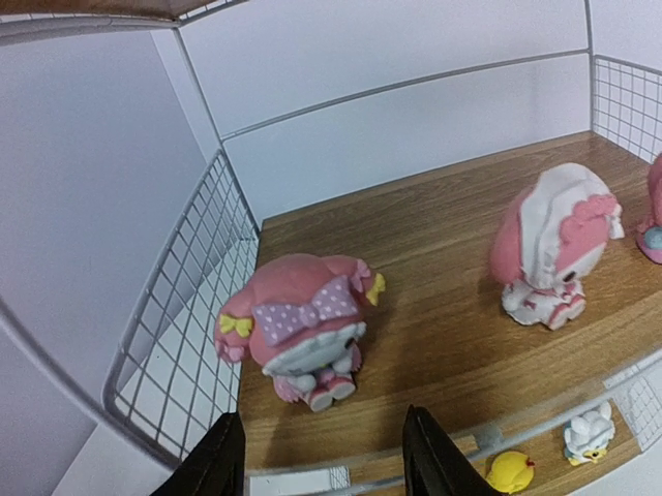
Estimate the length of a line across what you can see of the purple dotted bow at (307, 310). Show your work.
Actual span ≈ 3.0 cm
Opposite edges: (261, 327), (351, 295)
Span in pixels = √((351 − 261)² + (327 − 295)²) = 96 px
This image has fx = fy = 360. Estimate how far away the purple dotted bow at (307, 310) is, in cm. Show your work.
Distance = focal length × actual span / span in pixels = 360 × 3.0 / 96 = 11.2 cm
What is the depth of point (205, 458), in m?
0.068
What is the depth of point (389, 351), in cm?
14.1
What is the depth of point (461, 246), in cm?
17.7
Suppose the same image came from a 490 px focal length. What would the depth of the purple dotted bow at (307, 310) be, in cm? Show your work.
Distance = focal length × actual span / span in pixels = 490 × 3.0 / 96 = 15.3 cm
